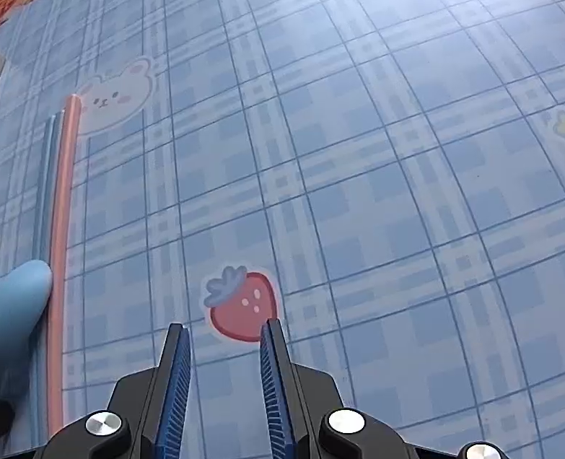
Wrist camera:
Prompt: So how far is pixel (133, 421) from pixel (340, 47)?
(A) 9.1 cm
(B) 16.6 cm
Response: (B) 16.6 cm

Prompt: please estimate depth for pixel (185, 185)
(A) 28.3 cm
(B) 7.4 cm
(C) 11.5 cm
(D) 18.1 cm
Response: (D) 18.1 cm

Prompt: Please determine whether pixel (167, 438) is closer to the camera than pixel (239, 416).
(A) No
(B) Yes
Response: (B) Yes

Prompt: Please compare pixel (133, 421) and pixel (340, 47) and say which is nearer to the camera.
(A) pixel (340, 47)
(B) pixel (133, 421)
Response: (B) pixel (133, 421)

